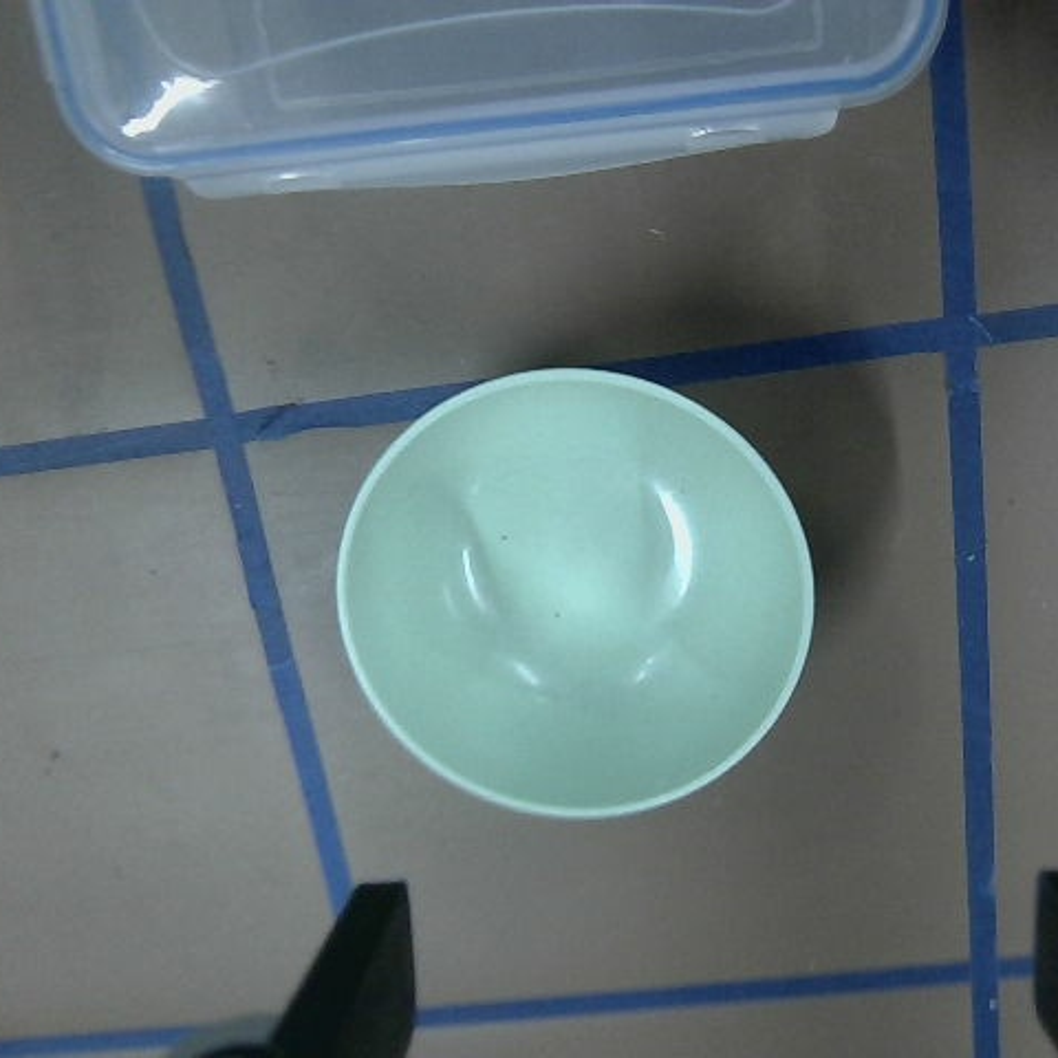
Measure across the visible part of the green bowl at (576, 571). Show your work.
Physical size ≈ 13.3 cm
Opposite edges: (338, 594), (812, 594)
Size in pixels = 812 − 338 = 474 px
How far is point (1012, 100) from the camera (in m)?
0.295
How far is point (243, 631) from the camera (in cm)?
35.5
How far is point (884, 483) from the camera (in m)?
0.330
